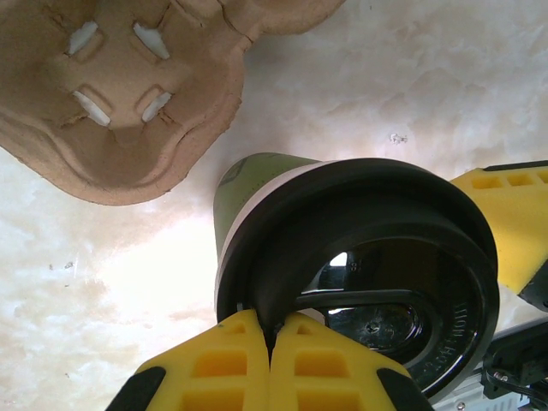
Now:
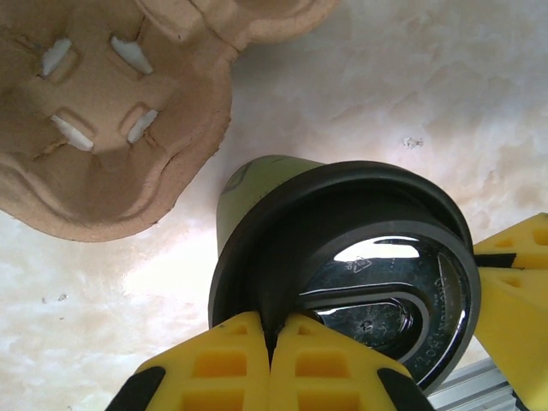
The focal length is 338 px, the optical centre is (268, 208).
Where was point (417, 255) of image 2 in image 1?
moved
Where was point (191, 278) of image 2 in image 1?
[191, 253]
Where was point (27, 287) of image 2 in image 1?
[37, 253]
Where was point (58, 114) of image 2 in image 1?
[80, 90]
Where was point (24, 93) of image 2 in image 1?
[51, 69]
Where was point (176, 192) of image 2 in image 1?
[190, 163]
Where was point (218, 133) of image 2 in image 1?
[230, 112]
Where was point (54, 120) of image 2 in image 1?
[76, 95]
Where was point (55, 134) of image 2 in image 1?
[77, 108]
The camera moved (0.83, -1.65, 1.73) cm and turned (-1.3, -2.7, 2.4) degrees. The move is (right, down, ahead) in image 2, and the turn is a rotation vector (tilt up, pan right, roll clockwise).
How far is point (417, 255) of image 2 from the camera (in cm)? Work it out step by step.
Match in image 1: it moved, so can't triangulate
Depth ~ 9.0 cm
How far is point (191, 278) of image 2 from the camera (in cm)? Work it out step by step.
Match in image 1: (191, 253)
Lens distortion: small
Corrected for the turn = (191, 253) rotated by (1.3, 2.7, -2.4) degrees = (210, 248)
Parallax in y = 248 - 278 = -30 px
Pixels from centre = 248 - 208 = 40 px
Depth = (focal length * move down - pixels from centre * move ahead) / parallax = (338 * (-1.65) - 40 * 1.73) / (-30) = (-557.7 - 69.2) / (-30) = -626.9 / (-30) = 20.9 cm
